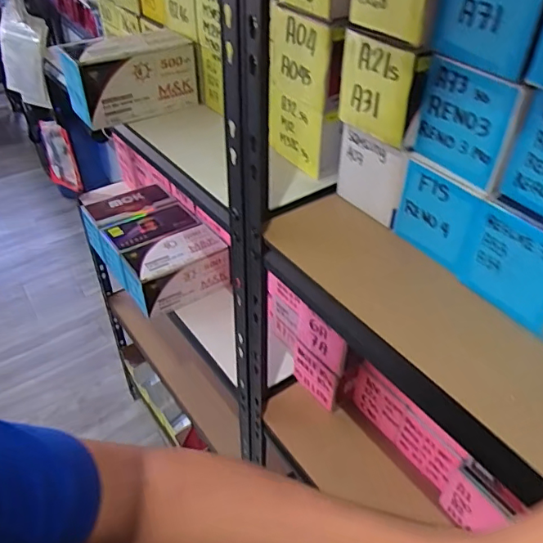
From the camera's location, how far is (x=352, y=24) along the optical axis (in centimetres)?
49.2

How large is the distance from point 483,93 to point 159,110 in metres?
0.49

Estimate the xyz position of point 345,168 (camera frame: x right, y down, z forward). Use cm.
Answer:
(8.7, -12.1, 59.6)

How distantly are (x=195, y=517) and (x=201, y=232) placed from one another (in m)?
0.68

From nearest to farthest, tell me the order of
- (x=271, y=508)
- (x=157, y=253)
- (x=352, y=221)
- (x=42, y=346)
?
(x=271, y=508) → (x=352, y=221) → (x=157, y=253) → (x=42, y=346)

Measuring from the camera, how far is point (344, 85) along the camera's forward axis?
0.54 m

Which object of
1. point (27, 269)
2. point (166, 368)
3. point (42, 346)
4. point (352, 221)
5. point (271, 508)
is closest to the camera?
point (271, 508)

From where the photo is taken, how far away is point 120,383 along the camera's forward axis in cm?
169.8

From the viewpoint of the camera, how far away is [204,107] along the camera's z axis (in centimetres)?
80.7

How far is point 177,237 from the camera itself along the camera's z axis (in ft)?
3.08

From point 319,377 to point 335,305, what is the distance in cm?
30.1

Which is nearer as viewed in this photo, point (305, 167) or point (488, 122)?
point (488, 122)

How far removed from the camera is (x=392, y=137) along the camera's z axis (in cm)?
50.7

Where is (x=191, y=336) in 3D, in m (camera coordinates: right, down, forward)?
(-0.141, 0.115, 0.893)

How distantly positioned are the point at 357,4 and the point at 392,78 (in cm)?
8.1

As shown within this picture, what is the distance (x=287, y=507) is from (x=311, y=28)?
0.46m

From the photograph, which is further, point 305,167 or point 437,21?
point 305,167

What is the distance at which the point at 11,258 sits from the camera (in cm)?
209.4

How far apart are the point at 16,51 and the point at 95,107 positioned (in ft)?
1.01

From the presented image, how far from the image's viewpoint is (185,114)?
78.0cm

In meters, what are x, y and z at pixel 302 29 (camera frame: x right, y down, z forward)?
(0.033, -0.262, 0.548)

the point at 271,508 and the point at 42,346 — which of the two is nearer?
the point at 271,508

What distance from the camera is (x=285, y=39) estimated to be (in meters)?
0.57
